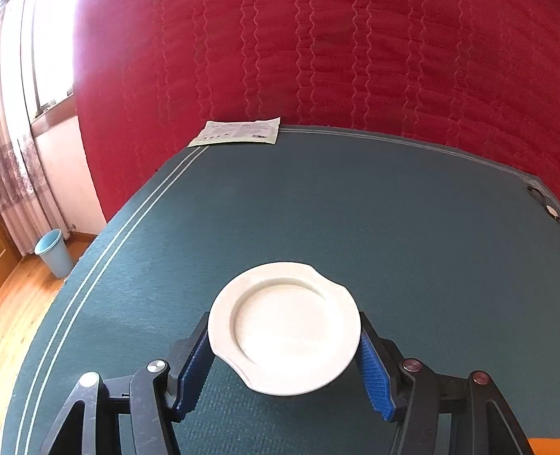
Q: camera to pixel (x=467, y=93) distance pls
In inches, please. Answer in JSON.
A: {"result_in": 13.0}
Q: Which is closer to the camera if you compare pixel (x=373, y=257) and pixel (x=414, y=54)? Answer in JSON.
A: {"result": "pixel (x=373, y=257)"}
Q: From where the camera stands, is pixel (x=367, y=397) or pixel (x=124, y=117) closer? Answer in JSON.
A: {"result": "pixel (x=367, y=397)"}
